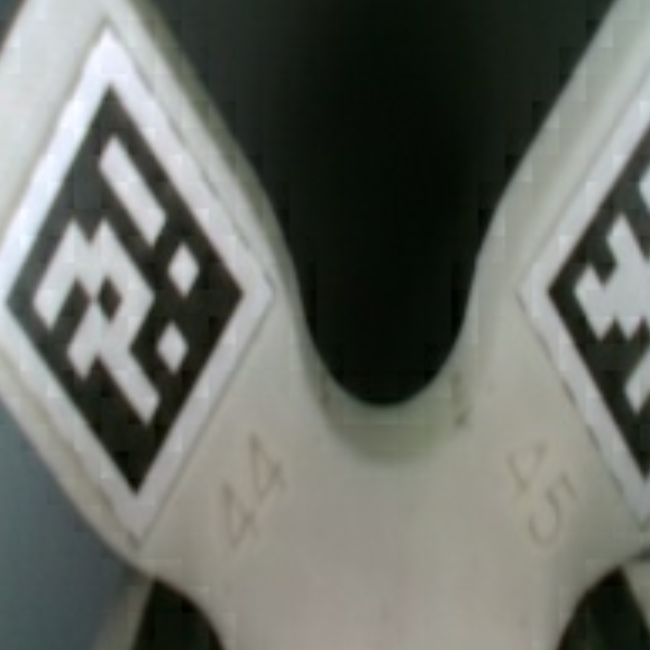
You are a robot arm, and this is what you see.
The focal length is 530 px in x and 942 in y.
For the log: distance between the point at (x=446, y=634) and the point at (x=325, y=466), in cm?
2.2 centimeters
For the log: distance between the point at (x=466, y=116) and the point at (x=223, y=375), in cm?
6.9 centimeters
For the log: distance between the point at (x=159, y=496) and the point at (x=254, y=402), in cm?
1.4 centimeters
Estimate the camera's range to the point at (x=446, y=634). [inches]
2.9 inches
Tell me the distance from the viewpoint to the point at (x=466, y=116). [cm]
11.3 centimeters
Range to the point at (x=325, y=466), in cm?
6.9 centimeters
